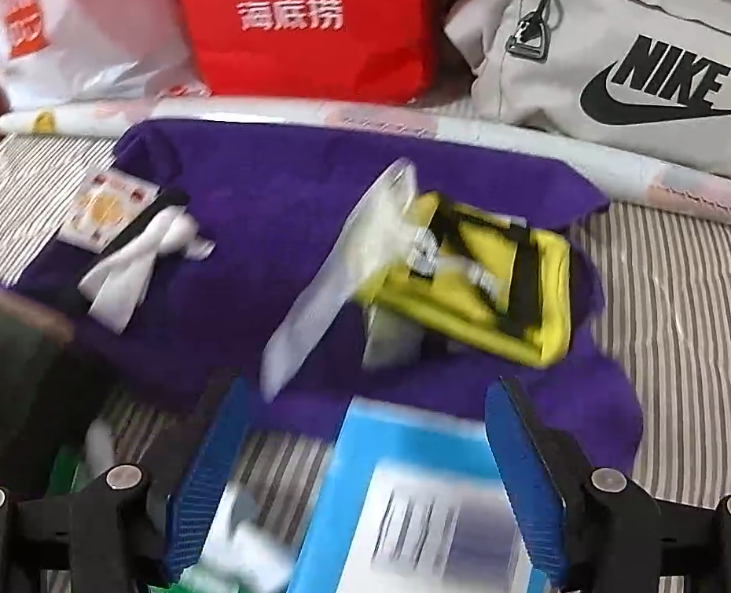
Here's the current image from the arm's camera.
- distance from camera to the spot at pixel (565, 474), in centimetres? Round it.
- approx. 8 centimetres
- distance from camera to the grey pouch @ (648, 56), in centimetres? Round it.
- approx. 27 centimetres
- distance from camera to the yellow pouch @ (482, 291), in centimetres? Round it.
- approx. 21 centimetres
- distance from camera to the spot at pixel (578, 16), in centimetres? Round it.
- approx. 28 centimetres
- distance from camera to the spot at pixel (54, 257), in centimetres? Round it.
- approx. 28 centimetres
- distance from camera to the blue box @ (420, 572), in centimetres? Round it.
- approx. 15 centimetres
